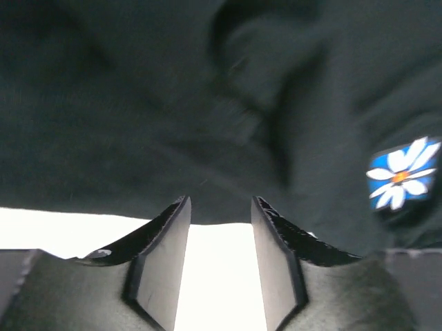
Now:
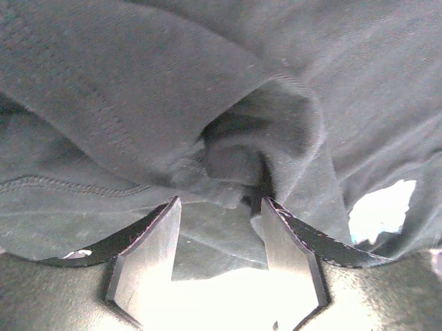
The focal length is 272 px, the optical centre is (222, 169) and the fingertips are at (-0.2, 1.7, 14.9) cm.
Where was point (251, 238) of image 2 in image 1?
[265, 178]
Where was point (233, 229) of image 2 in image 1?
[246, 167]
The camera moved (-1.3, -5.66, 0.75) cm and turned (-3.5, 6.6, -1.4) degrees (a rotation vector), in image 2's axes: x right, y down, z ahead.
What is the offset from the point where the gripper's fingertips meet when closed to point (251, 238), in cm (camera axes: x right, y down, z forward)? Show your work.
Same point in image 1: (265, 178)
Lens distortion: small
With the camera's turn undone = (265, 178) rotated by (3.5, -6.6, 1.4) degrees = (233, 162)
Shift in y = 162 − 238 = -76 px
Pixels from centre = 162 − 169 = -7 px
Depth = (focal length × move down − pixels from centre × move ahead) ÷ shift = (272 × (-5.66) − (-7) × 0.75) ÷ (-76) = (-1539.52 − (-5.25)) ÷ (-76) = -1534.27 ÷ (-76) = 20.2 cm
Right of the camera = (x − centre x) × depth ÷ focal length = (251 − 222) × 20.2 ÷ 272 = 2.2 cm
Down from the camera = (y − centre y) × depth ÷ focal length = (238 − 169) × 20.2 ÷ 272 = 5.1 cm
Offset = (right, down, depth) − fingertips = (2.2, 5.1, 20.2) − (-0.2, 1.7, 14.9) = (2.4, 3.4, 5.3) cm
Would closing now pinch that exact spot? no
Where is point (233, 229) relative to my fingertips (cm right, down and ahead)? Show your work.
Same point in image 1: (246, 167)
Lens distortion: small
With the camera's turn undone = (246, 167) rotated by (3.5, -6.6, 1.4) degrees = (215, 151)
Shift in y = 151 − 229 = -78 px
Pixels from centre = 151 − 169 = -18 px
Depth = (focal length × move down − pixels from centre × move ahead) ÷ shift = (272 × (-5.66) − (-18) × 0.75) ÷ (-78) = (-1539.52 − (-13.5)) ÷ (-78) = -1526.02 ÷ (-78) = 19.6 cm
Right of the camera = (x − centre x) × depth ÷ focal length = (233 − 222) × 19.6 ÷ 272 = 0.8 cm
Down from the camera = (y − centre y) × depth ÷ focal length = (229 − 169) × 19.6 ÷ 272 = 4.3 cm
Offset = (right, down, depth) − fingertips = (0.8, 4.3, 19.6) − (-0.2, 1.7, 14.9) = (1.0, 2.6, 4.7) cm
Would closing now pinch that exact spot? no
